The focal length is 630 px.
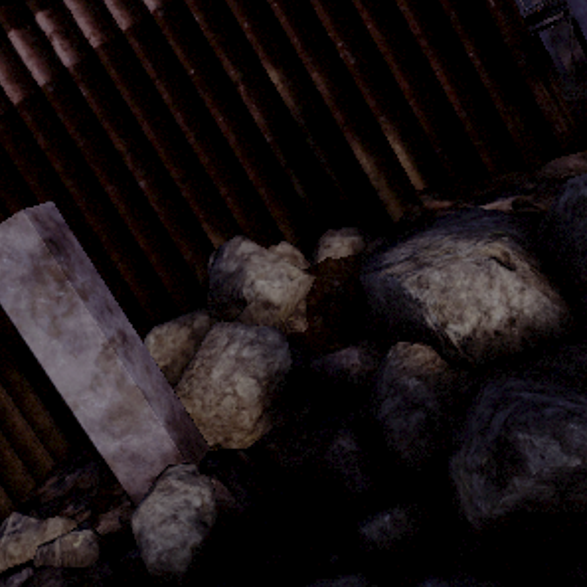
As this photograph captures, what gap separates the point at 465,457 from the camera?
4458 mm

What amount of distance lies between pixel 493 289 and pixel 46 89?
706cm

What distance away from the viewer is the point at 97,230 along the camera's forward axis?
954 cm

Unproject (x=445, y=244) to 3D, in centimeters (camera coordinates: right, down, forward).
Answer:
(152, -52, 654)

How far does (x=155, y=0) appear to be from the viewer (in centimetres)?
868

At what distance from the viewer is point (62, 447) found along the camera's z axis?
8060 millimetres

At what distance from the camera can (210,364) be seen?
6.01 meters

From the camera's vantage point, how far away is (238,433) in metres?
5.98

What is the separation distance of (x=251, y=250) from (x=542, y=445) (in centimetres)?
467

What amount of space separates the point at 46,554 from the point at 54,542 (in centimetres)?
14

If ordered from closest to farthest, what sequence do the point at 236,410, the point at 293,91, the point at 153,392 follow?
the point at 153,392, the point at 236,410, the point at 293,91

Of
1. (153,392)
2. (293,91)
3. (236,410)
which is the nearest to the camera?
(153,392)

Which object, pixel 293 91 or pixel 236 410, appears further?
pixel 293 91

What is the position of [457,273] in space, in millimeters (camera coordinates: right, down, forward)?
(1399, -190, 5628)

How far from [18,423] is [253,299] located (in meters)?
3.20

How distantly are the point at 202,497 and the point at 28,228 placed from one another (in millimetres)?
2474

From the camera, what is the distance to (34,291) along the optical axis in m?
4.95

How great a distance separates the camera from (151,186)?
30.8ft

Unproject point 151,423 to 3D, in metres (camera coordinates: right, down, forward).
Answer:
(-1.19, 1.06, 5.23)

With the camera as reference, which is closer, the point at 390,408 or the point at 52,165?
the point at 390,408

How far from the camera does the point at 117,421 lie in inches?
206

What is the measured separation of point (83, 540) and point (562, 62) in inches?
732
